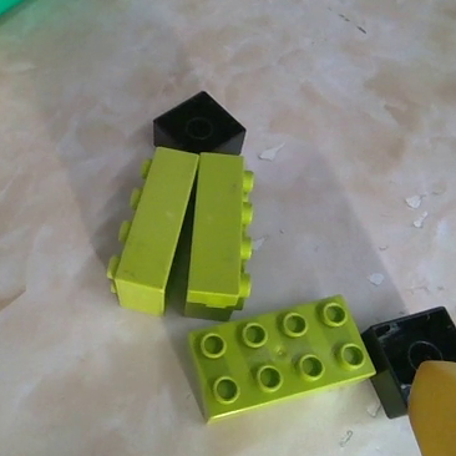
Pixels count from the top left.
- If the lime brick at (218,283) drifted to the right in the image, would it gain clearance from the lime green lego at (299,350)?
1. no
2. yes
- 1.
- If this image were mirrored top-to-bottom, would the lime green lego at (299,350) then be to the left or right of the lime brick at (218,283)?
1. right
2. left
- 1.
